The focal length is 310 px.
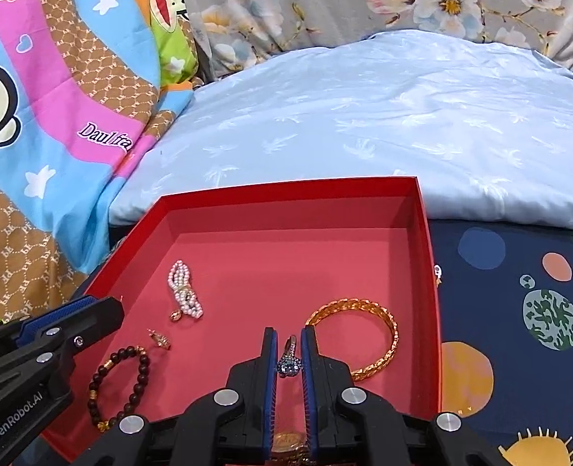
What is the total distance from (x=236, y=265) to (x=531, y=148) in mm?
336

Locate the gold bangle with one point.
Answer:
[366,340]

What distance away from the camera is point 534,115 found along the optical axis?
1.069 ft

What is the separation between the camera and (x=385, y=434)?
58 millimetres

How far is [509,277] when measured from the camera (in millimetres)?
180

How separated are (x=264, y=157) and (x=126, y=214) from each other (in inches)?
6.97

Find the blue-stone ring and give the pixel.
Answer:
(289,359)

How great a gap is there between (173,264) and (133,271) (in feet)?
0.132

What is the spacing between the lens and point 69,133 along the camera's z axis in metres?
0.398

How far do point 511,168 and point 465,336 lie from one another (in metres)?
0.174

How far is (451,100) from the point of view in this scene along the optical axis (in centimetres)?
38.6

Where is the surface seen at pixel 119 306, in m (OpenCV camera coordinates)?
(-0.089, 0.037, 0.142)

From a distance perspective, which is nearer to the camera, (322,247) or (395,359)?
(395,359)

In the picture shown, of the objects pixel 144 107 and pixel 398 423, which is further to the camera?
pixel 144 107

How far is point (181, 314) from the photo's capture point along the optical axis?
22.2 centimetres

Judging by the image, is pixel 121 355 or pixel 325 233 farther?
pixel 325 233

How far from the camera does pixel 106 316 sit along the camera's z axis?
0.433 ft

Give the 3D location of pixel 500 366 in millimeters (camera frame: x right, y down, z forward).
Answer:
(125, 74, 134)

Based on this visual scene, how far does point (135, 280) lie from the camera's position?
0.823 feet
